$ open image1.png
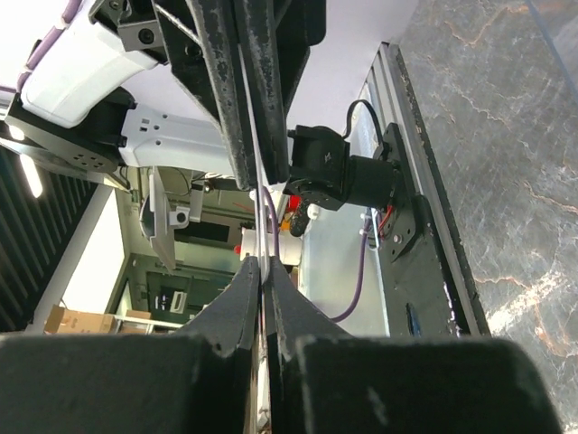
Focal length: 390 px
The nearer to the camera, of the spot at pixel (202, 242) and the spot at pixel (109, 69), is the spot at pixel (109, 69).
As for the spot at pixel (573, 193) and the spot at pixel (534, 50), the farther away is the spot at pixel (534, 50).
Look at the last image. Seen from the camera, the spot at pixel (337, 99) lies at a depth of 30.5 inches.
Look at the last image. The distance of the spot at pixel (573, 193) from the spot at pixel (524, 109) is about 3.5 inches.
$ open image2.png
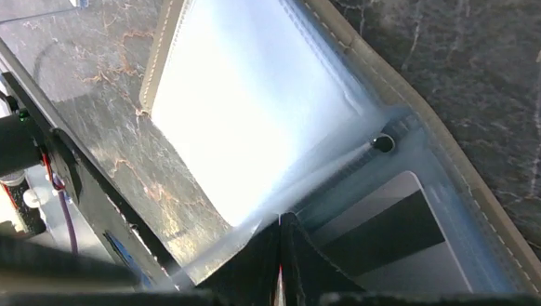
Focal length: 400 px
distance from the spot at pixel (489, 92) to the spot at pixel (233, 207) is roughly 4.9 inches
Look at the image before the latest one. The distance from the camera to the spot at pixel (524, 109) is 12.2 inches.
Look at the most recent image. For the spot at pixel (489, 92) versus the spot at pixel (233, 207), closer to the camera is the spot at pixel (489, 92).
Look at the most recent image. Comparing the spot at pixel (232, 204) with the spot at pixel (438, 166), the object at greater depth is the spot at pixel (232, 204).
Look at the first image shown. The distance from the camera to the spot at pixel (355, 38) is 26.8 inches.
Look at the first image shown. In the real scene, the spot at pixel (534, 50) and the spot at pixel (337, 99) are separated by 19.2 inches, point to point.
